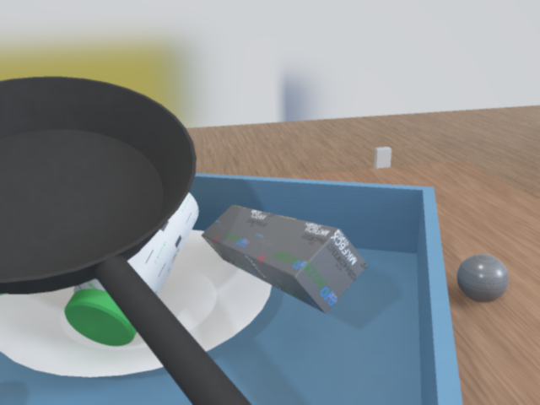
How far back from the lens is the box at (288,254)?

13.4 inches.

How far back from the lens is the surface at (56,236)?

14.9 inches.

How far back from the lens is the surface at (267,291)?

16.6 inches.

How far back from the lens is the ball at (483,278)?

16.6 inches.

